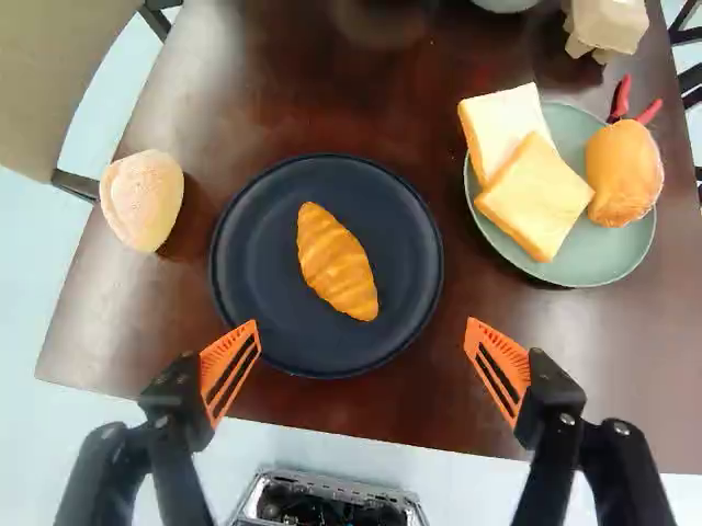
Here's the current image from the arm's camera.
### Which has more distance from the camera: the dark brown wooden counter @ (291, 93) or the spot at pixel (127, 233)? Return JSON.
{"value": "dark brown wooden counter @ (291, 93)"}

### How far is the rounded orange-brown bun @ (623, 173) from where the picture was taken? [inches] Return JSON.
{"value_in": 11.7}

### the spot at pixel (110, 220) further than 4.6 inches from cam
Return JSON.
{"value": true}

